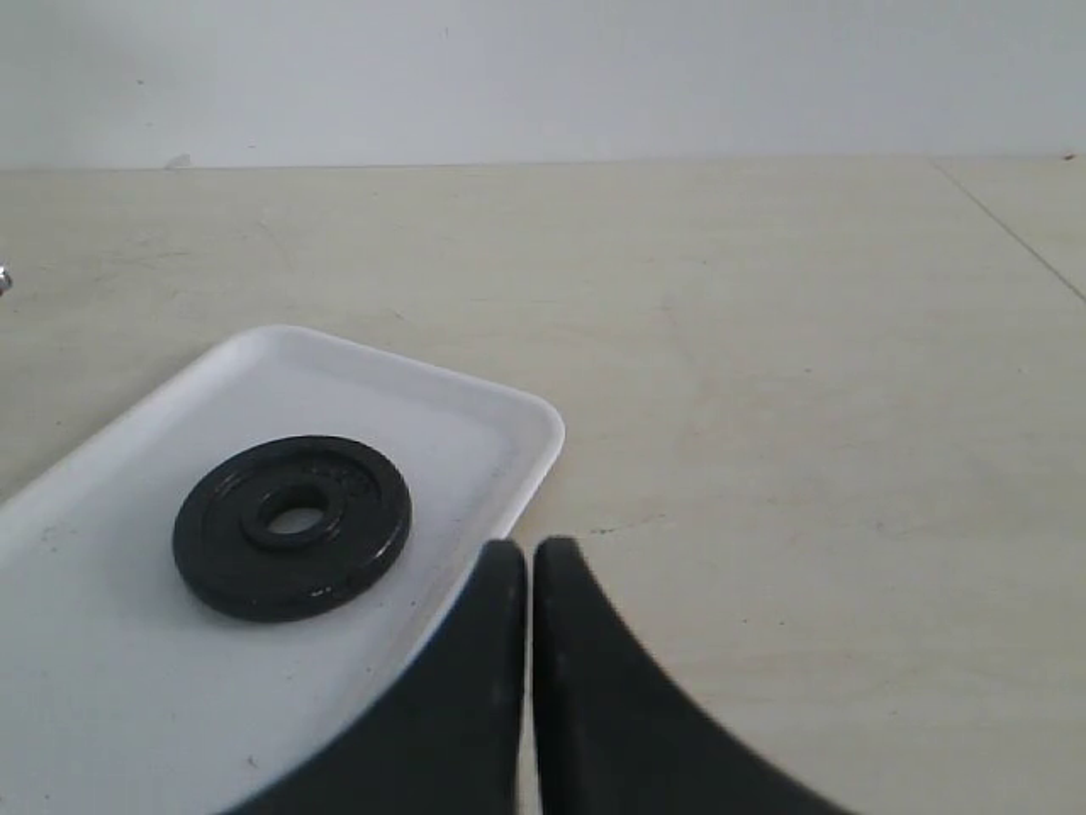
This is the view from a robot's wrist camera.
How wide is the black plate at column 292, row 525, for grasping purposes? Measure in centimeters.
9.1
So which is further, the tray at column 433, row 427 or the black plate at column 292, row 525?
tray
